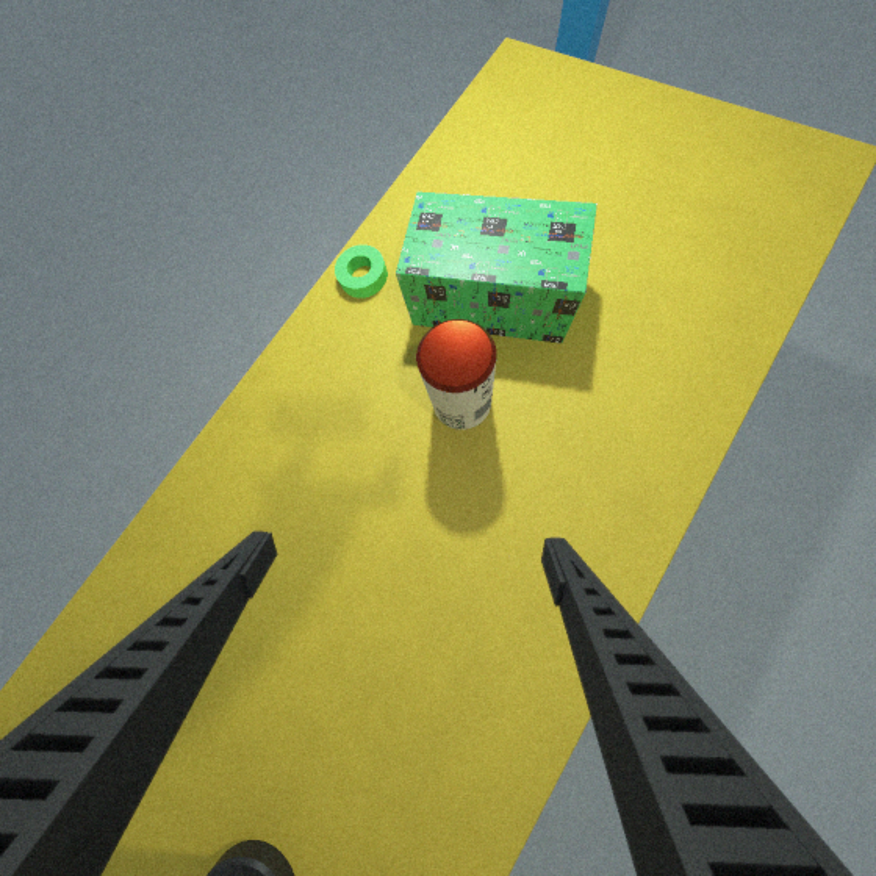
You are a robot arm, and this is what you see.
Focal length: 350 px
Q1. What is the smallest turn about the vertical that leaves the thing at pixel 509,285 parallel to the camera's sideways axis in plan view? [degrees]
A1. 12°

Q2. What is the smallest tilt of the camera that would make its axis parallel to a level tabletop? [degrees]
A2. 75°

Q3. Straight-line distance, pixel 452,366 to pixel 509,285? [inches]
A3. 4.4 in

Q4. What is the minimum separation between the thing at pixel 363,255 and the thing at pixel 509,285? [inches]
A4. 1.9 in

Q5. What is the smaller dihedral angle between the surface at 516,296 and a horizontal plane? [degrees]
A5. 90°

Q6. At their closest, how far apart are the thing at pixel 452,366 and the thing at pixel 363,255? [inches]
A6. 6.0 in

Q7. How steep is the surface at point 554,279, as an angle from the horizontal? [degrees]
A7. 0°

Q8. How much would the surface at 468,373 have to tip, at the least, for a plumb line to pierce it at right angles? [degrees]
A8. 1°

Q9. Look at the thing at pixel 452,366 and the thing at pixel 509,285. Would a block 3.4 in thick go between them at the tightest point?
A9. No

